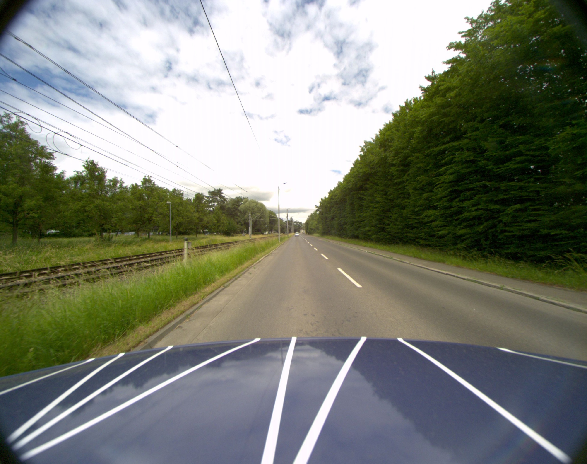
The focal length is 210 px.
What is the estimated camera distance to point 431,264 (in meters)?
10.6

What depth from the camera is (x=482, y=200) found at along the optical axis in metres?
10.1

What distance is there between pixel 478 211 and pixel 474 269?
13.7 feet

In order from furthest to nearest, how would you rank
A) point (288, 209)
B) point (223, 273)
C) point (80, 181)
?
point (288, 209) > point (80, 181) > point (223, 273)

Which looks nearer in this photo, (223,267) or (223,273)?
(223,273)

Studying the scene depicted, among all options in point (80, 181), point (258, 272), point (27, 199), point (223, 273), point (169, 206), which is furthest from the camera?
point (169, 206)

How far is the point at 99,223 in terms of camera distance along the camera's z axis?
22.4m

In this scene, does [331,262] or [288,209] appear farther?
[288,209]

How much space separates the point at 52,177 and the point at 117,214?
22.4 feet

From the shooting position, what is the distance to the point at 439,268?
9.21 meters

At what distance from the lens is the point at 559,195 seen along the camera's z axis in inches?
267

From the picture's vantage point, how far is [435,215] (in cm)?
1269

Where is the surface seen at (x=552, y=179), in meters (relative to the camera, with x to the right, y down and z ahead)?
(10.65, -2.24, 8.51)

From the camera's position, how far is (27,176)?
50.5 feet

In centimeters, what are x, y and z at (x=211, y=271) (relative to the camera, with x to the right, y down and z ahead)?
(-287, 128, 710)

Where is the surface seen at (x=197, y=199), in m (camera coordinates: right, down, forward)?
(-20.90, -7.37, 44.14)

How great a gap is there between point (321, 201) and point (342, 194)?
20735mm

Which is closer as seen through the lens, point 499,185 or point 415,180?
point 499,185

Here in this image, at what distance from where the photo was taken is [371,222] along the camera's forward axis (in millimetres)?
22064

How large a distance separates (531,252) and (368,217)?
1662 cm

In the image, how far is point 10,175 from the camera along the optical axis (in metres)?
15.1

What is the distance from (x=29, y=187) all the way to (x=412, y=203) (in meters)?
31.9

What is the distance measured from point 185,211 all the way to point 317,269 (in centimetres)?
3527
